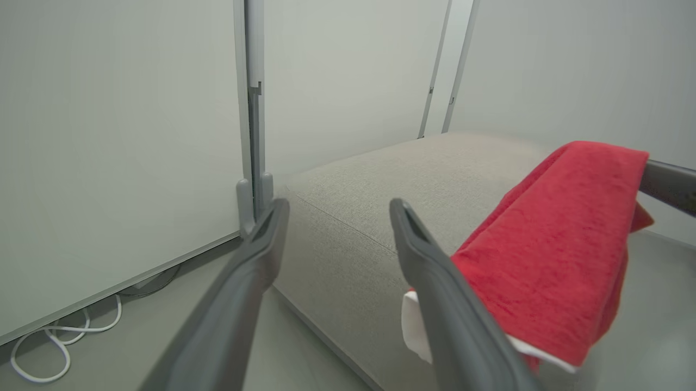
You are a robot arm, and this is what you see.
<question>how far is the spot at [545, 226] from the spot at [123, 101] in real life
Give it in metres. Digits only.</question>
<answer>0.64</answer>
<question>Could you estimate how far the hanging garment near [560, 249] is from the camera (metres)? Digits only.</question>
<answer>0.14</answer>
<question>depth of the spot at [499, 284]
Give it in metres. Digits only.</question>
<answer>0.15</answer>
